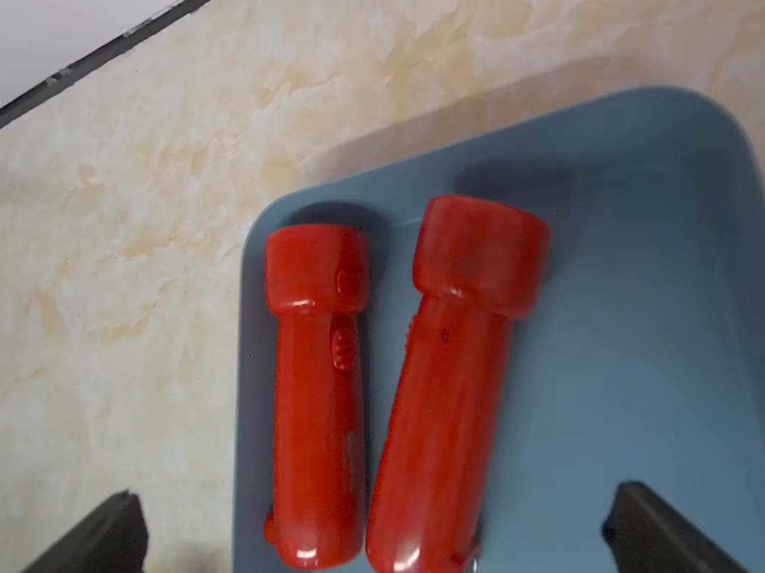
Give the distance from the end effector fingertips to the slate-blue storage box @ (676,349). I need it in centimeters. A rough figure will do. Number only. 12
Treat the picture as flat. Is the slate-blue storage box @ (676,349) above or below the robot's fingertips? above
